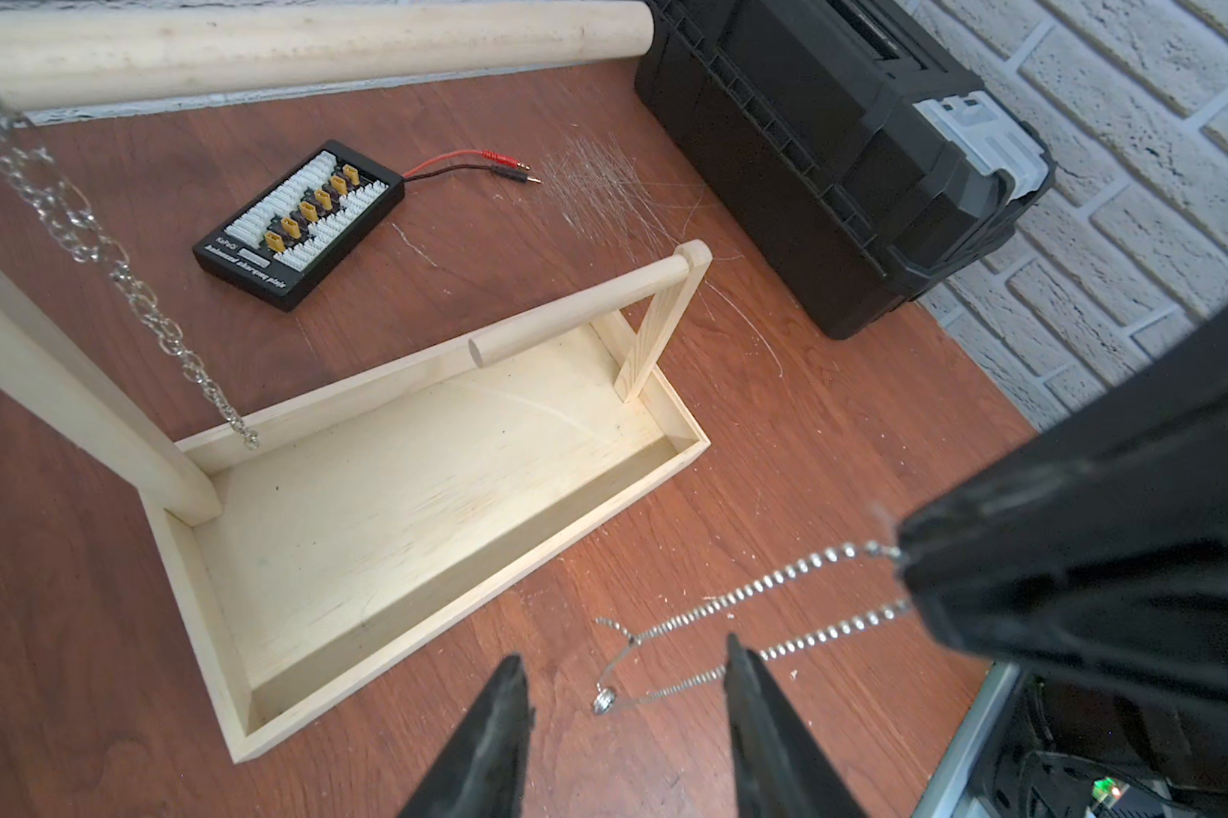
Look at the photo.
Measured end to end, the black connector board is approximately 14 centimetres.
